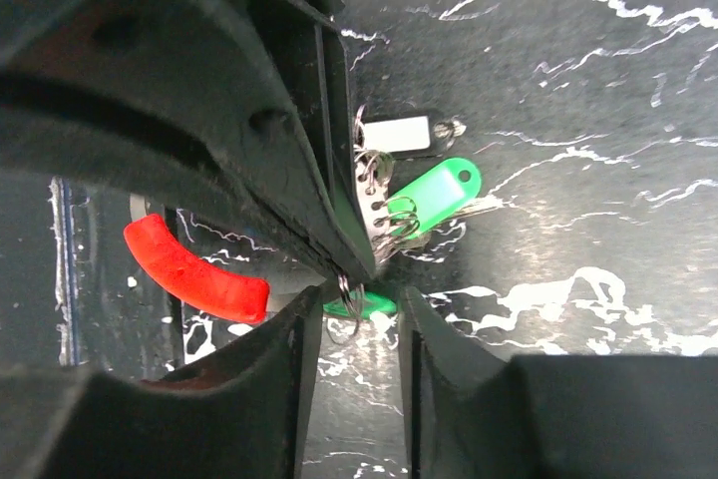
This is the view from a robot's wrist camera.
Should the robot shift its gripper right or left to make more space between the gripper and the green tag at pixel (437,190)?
left
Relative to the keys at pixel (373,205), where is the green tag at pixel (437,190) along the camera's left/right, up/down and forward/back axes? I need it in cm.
right 2.6, up 0.7, forward 0.7
